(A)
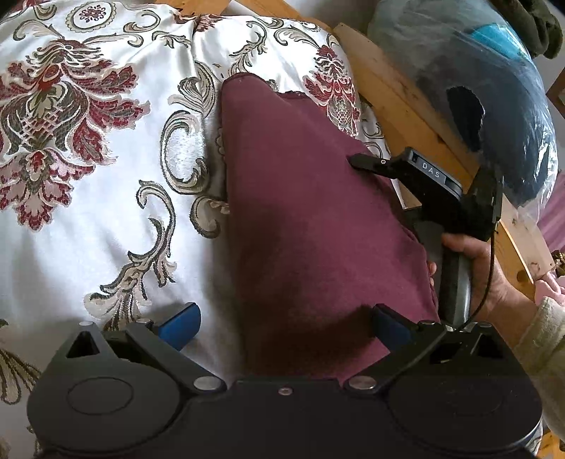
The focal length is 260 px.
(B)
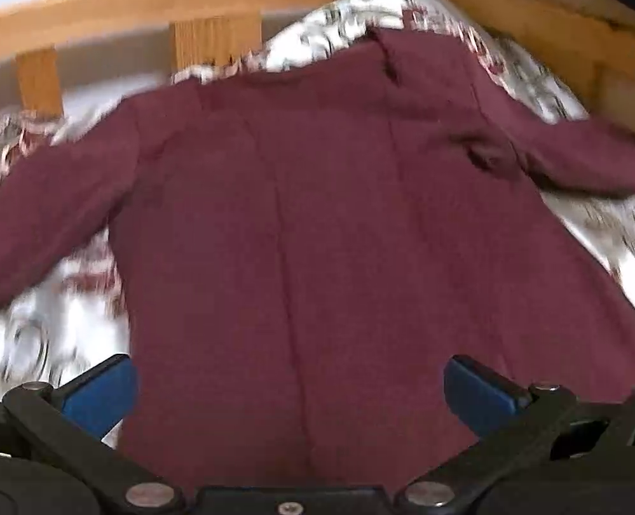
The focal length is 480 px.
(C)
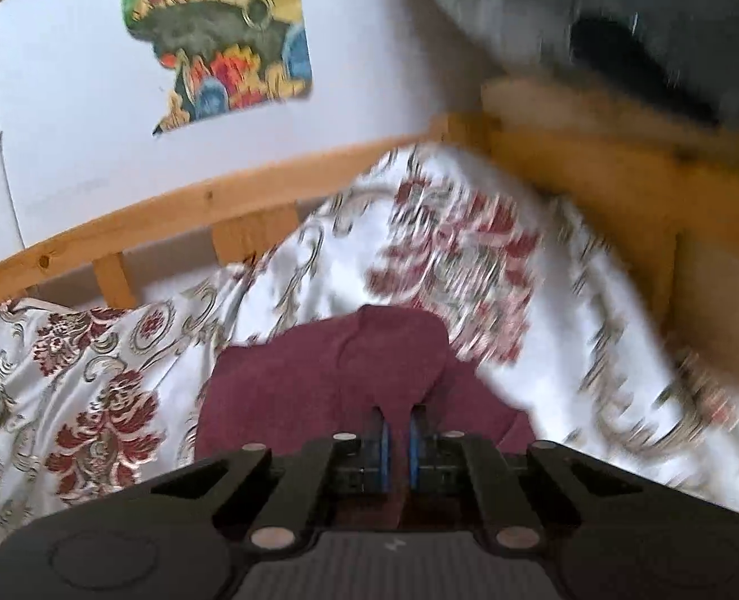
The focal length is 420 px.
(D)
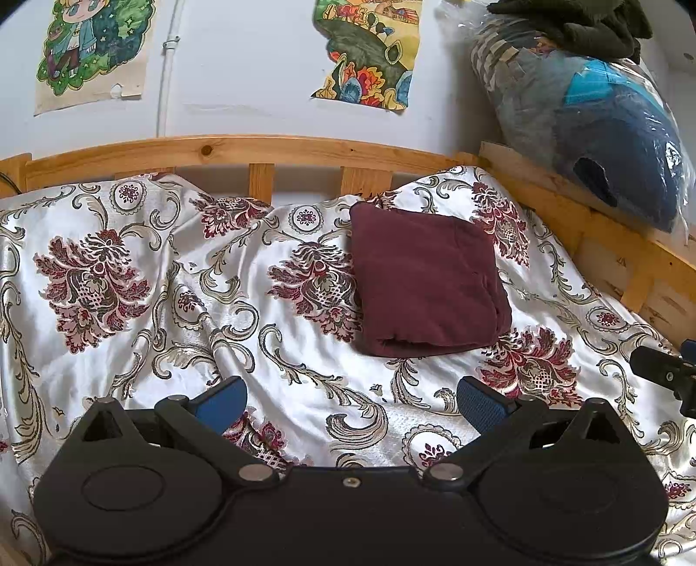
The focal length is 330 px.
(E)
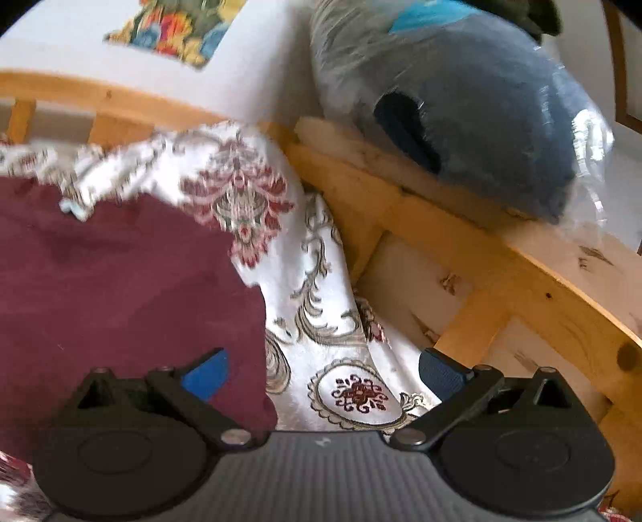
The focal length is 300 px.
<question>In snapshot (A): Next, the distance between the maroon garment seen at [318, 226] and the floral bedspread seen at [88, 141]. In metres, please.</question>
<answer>approximately 0.169 metres</answer>
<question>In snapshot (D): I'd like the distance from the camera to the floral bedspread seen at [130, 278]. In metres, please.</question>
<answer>approximately 0.342 metres</answer>
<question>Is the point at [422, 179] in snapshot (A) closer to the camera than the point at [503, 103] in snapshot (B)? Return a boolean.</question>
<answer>true</answer>
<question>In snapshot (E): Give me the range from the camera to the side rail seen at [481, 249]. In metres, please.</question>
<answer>approximately 0.250 metres</answer>
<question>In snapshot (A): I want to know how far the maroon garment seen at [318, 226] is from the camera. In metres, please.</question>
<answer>approximately 0.176 metres</answer>
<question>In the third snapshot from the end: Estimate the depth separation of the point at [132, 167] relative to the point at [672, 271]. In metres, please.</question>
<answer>approximately 0.252 metres</answer>
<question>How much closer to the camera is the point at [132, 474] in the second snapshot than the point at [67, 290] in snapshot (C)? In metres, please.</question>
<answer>0.447 metres</answer>
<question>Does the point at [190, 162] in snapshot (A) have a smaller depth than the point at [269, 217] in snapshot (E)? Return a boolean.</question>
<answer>true</answer>
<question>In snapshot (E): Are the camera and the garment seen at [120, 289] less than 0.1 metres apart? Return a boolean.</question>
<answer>false</answer>
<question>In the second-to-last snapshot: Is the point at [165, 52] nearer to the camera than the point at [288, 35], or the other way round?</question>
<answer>the point at [165, 52]</answer>
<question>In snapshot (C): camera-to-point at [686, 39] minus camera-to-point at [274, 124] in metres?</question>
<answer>approximately -0.419 metres</answer>
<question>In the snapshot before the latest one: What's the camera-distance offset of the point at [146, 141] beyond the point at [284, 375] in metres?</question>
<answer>approximately 0.113 metres</answer>
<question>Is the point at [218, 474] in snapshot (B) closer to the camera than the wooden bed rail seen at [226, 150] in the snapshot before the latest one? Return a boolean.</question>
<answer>true</answer>
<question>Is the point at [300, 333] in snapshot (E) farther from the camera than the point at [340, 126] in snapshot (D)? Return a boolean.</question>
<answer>false</answer>
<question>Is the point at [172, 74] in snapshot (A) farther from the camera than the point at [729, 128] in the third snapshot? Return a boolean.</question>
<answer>true</answer>
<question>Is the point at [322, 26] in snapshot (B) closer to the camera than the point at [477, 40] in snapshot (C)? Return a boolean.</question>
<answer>false</answer>
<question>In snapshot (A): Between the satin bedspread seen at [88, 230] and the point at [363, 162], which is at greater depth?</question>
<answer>the point at [363, 162]</answer>
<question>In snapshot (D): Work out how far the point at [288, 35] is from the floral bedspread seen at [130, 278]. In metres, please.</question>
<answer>approximately 0.540 metres</answer>
